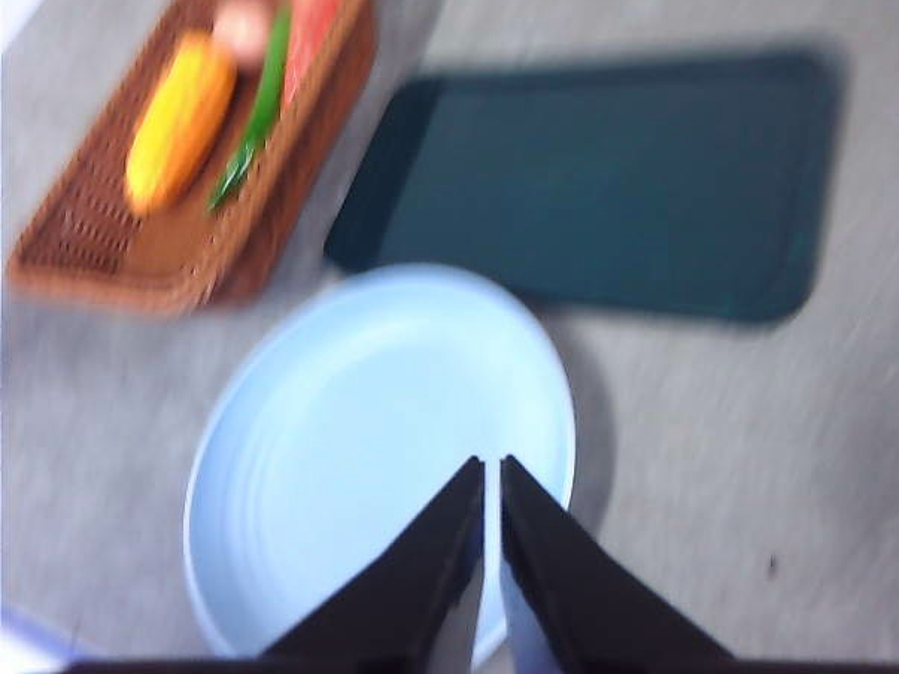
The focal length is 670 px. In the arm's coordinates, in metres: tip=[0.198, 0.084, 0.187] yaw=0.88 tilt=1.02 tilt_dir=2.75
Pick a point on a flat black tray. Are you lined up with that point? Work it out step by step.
Flat black tray: at (610, 182)
Going straight down, the gripper lands at: (679, 620)
Error right in the image ≈ 0.000 m
Error up in the image ≈ 0.205 m
Image right, in the arm's axes = (cos(yaw), sin(yaw)) = (cos(0.88), sin(0.88)) = (0.637, 0.771)
Image up, in the arm's axes = (-sin(yaw), cos(yaw)) = (-0.771, 0.637)
Move = error right · image right + error up · image up = 0.000 · (0.637, 0.771) + 0.205 · (-0.771, 0.637) = (-0.158, 0.131) m
Target = tip + move = (0.198, 0.084) + (-0.158, 0.131) = (0.040, 0.215) m
Distance to move = √((-0.158)² + 0.131²) = 0.205 m
Lined up (within 0.02 m)? 0.205 ≥ 0.02, so no
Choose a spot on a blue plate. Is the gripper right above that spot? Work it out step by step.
Blue plate: at (371, 437)
Going straight down, the gripper lands at: (679, 620)
Error right in the image ≈ -0.136 m
Error up in the image ≈ 0.090 m
Image right, in the arm's axes = (cos(yaw), sin(yaw)) = (cos(0.88), sin(0.88)) = (0.637, 0.771)
Image up, in the arm's axes = (-sin(yaw), cos(yaw)) = (-0.771, 0.637)
Move = error right · image right + error up · image up = -0.136 · (0.637, 0.771) + 0.090 · (-0.771, 0.637) = (-0.156, -0.048) m
Target = tip + move = (0.198, 0.084) + (-0.156, -0.048) = (0.042, 0.036) m
Distance to move = √((-0.156)² + (-0.048)²) = 0.163 m
Lined up (within 0.02 m)? 0.163 ≥ 0.02, so no
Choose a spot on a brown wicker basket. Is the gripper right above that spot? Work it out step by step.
Brown wicker basket: at (90, 242)
Going straight down, the gripper lands at: (679, 620)
Error right in the image ≈ -0.353 m
Error up in the image ≈ 0.254 m
Image right, in the arm's axes = (cos(yaw), sin(yaw)) = (cos(0.88), sin(0.88)) = (0.637, 0.771)
Image up, in the arm's axes = (-sin(yaw), cos(yaw)) = (-0.771, 0.637)
Move = error right · image right + error up · image up = -0.353 · (0.637, 0.771) + 0.254 · (-0.771, 0.637) = (-0.421, -0.110) m
Target = tip + move = (0.198, 0.084) + (-0.421, -0.110) = (-0.223, -0.026) m
Distance to move = √((-0.421)² + (-0.110)²) = 0.435 m
Lined up (within 0.02 m)? 0.435 ≥ 0.02, so no
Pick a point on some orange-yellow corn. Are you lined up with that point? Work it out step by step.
Orange-yellow corn: at (181, 120)
Going straight down, the gripper lands at: (679, 620)
Error right in the image ≈ -0.281 m
Error up in the image ≈ 0.328 m
Image right, in the arm's axes = (cos(yaw), sin(yaw)) = (cos(0.88), sin(0.88)) = (0.637, 0.771)
Image up, in the arm's axes = (-sin(yaw), cos(yaw)) = (-0.771, 0.637)
Move = error right · image right + error up · image up = -0.281 · (0.637, 0.771) + 0.328 · (-0.771, 0.637) = (-0.432, -0.008) m
Target = tip + move = (0.198, 0.084) + (-0.432, -0.008) = (-0.234, 0.076) m
Distance to move = √((-0.432)² + (-0.008)²) = 0.432 m
Lined up (within 0.02 m)? 0.432 ≥ 0.02, so no
